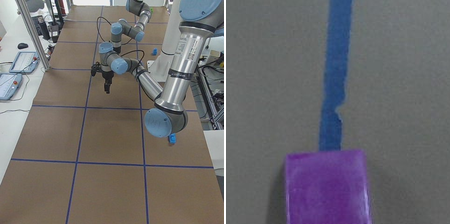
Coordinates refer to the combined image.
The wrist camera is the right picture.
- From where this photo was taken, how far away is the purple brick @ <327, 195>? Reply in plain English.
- The z-distance from the camera to the purple brick @ <327, 195> is 0.173m.
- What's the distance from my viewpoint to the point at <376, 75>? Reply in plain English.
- Seen from the camera, the point at <376, 75> lies at a depth of 0.205m.
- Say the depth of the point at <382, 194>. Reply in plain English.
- From where the picture was taken, the point at <382, 194> is about 0.200m away.
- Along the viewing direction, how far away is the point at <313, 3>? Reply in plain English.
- From where the picture was taken, the point at <313, 3> is about 0.207m away.
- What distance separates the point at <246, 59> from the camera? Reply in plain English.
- The point at <246, 59> appears at a camera distance of 0.204m.
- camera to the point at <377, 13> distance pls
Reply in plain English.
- The z-distance from the camera to the point at <377, 13> is 0.207m.
